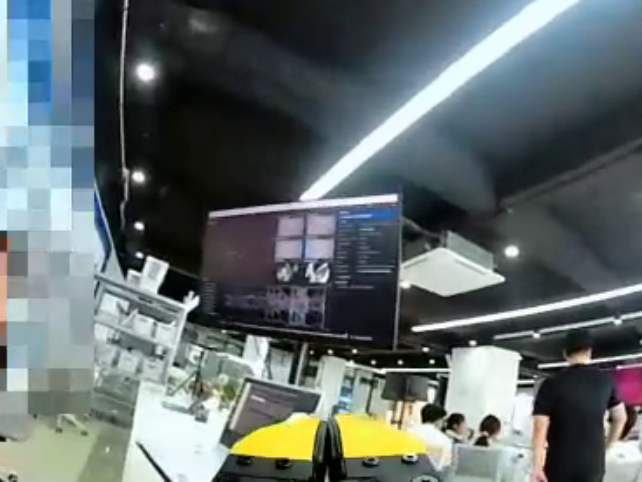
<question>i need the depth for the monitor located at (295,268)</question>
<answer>90.9 centimeters</answer>
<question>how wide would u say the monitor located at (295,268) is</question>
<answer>32.3 centimeters</answer>
